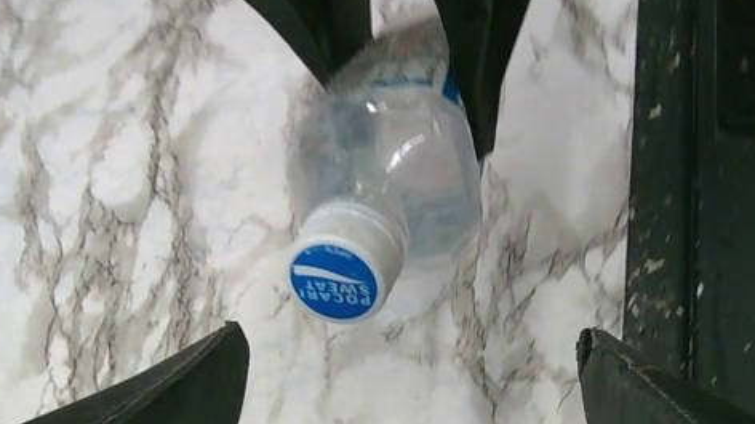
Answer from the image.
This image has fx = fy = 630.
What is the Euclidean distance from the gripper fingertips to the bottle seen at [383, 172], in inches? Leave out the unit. 2.4
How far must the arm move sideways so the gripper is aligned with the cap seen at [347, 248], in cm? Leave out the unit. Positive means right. -1.8
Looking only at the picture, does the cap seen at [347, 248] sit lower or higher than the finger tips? Higher.
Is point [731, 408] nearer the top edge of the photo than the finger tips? No.
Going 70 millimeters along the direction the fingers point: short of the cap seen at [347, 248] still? No.
